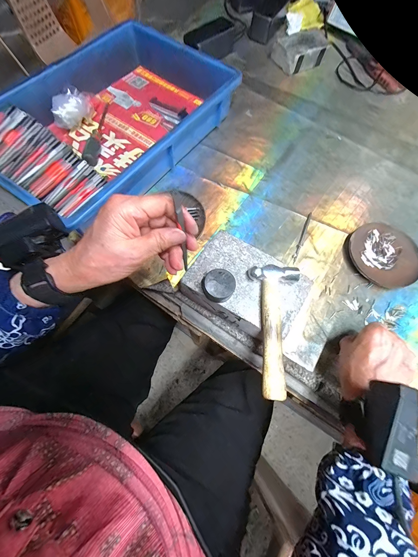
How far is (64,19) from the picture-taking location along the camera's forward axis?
1.087 meters

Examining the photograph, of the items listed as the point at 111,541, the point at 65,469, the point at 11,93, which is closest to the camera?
the point at 111,541

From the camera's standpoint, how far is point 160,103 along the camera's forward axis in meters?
0.476

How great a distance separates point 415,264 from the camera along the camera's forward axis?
361 millimetres

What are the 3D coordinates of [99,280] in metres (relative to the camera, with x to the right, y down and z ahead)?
(-0.098, 0.002, 0.200)

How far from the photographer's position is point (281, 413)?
786 millimetres

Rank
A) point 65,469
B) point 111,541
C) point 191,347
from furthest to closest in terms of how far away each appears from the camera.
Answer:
point 191,347 → point 65,469 → point 111,541

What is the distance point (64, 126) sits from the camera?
1.362 ft

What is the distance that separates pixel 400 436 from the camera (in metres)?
0.180

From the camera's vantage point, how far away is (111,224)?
18.9cm

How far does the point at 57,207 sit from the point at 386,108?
733 mm

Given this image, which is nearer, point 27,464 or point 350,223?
point 27,464

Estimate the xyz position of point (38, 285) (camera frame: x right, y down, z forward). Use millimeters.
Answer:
(-148, 6, 194)

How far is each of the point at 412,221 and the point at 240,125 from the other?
38.4 centimetres

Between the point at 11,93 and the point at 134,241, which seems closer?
the point at 134,241

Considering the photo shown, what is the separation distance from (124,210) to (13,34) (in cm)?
189.0

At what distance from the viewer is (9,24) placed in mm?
1150

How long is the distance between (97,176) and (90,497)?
42.8 cm

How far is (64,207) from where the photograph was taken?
0.368 metres

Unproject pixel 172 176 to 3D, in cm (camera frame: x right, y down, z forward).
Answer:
(-6.9, -19.3, 42.3)

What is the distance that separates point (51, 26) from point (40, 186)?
29.00 inches

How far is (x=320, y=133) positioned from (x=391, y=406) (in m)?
0.516

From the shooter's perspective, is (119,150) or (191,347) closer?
(119,150)
